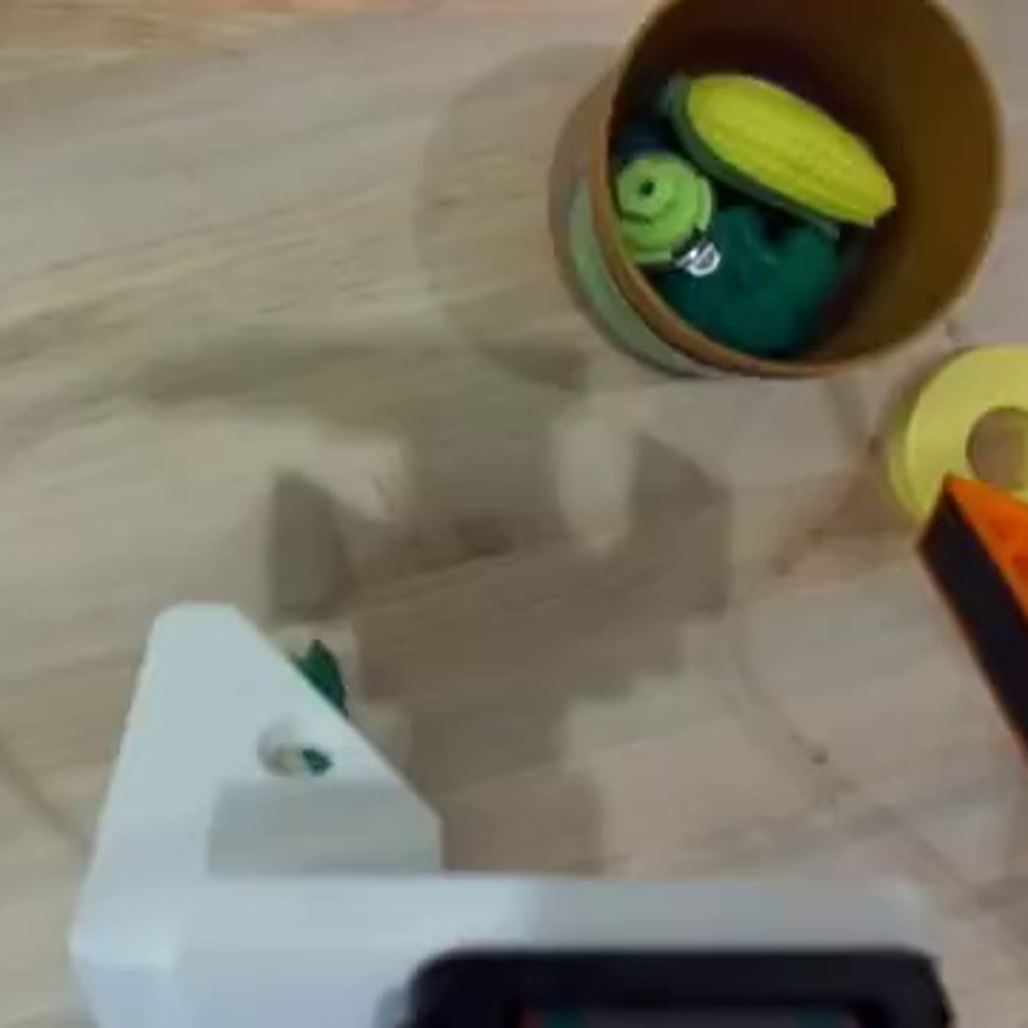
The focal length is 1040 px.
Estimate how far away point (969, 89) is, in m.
0.384
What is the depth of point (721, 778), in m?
0.438
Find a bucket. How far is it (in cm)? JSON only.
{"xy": [875, 55], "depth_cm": 40.8}
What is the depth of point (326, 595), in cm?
43.0
